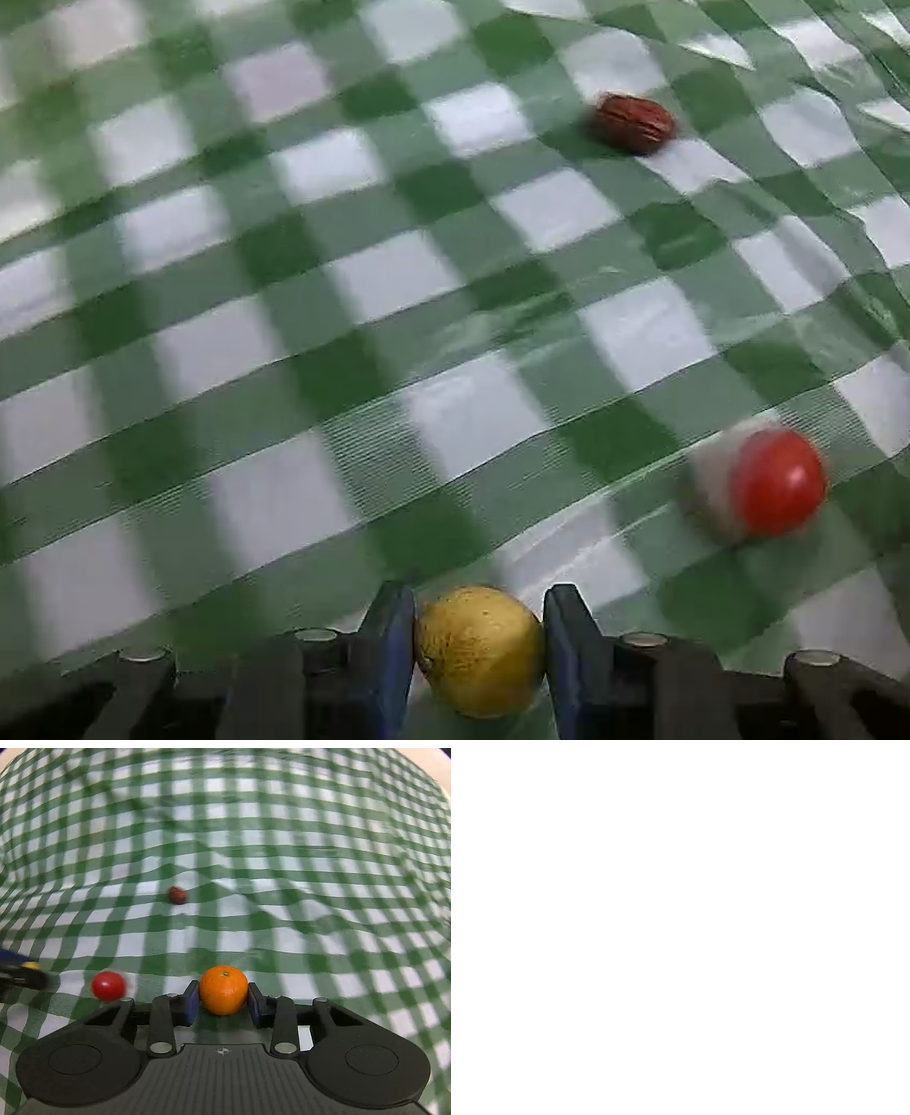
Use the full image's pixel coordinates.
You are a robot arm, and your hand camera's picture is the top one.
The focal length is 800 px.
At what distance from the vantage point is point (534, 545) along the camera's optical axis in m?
0.200

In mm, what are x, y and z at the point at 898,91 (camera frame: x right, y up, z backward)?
(202, 131, -309)

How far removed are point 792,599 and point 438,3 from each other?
10.49 inches

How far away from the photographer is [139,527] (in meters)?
0.205

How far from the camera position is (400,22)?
0.311 m

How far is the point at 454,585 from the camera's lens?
0.637ft

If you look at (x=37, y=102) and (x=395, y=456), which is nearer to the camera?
(x=395, y=456)

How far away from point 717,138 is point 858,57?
0.112 m

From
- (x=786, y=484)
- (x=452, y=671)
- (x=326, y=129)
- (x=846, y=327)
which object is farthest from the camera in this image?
(x=326, y=129)

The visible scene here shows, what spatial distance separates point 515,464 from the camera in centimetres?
21.4

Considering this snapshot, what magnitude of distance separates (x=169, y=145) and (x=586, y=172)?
16.1cm

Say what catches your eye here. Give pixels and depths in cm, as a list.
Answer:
- tomato (775, 479): 18.5 cm
- lemon (481, 650): 12.6 cm

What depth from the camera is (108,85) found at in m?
0.290

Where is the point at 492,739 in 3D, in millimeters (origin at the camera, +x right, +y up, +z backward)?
(8, -85, -170)

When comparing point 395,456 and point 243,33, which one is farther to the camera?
point 243,33

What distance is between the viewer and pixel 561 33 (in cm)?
31.1

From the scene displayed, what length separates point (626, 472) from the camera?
211mm

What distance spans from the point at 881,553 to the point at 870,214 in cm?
13.8
